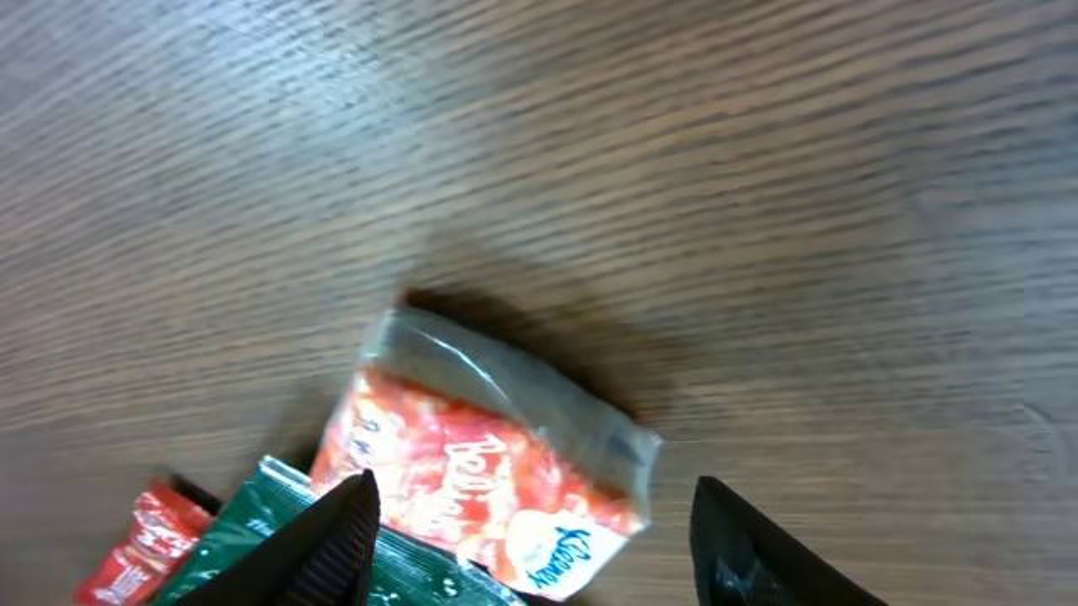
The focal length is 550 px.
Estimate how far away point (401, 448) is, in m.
0.115
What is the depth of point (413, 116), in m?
0.106
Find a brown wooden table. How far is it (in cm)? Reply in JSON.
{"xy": [708, 152], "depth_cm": 9.6}
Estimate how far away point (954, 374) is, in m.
0.108
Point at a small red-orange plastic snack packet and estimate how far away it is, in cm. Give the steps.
Location: (497, 463)
Edges: (348, 385), (641, 531)
Apparent size = √((641 − 348)² + (531 − 385)²) = 327 px
Real size ≈ 6.8 cm
Depth = focal length × real size / apparent size = 550 × 6.8 / 327 = 11.4 cm
